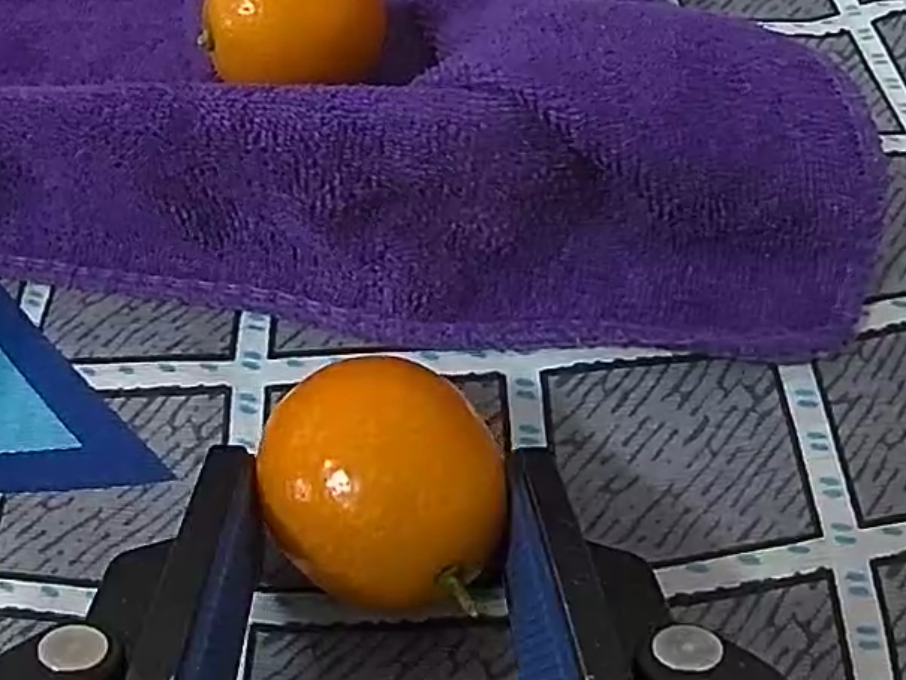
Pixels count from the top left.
Question: Do you know how wide the orange at (381,474) is? A rough figure will do.
Answer: 1 inch

Question: From where this photo was taken, how far away is the orange at (381,474)? A rough figure will do.
Answer: 4 inches

Question: closer to camera: the mandarin at (289,14) or the towel at (565,156)?
Answer: the towel

